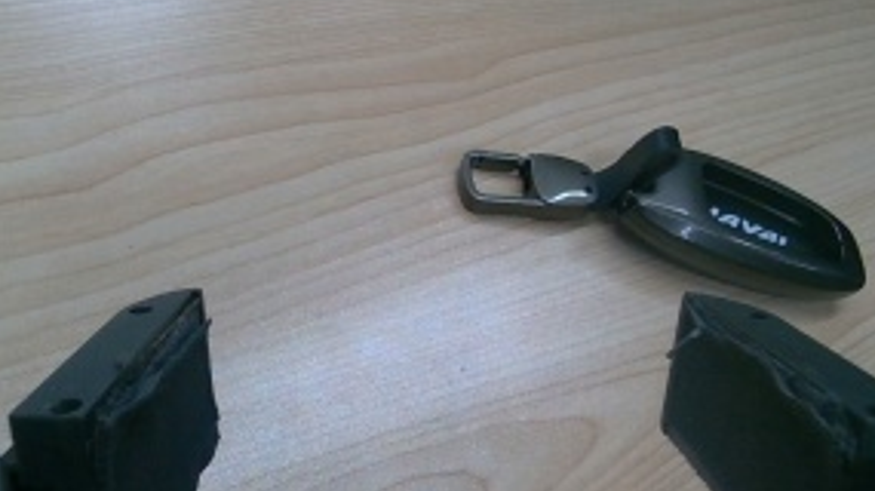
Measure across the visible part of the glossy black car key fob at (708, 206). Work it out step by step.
True span: about 11.1 cm
Edges: (528, 157), (854, 247)
Apparent span = sqrt((854 - 528)^2 + (247 - 157)^2) = 338 px
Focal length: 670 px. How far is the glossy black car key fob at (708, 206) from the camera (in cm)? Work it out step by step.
Depth = focal length * true span / apparent span = 670 * 11.1 / 338 = 22.0 cm
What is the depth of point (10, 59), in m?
0.18
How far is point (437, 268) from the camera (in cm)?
18.5
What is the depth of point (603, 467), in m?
0.17
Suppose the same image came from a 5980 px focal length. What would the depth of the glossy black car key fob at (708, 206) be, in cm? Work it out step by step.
Depth = focal length * true span / apparent span = 5980 * 11.1 / 338 = 196.4 cm
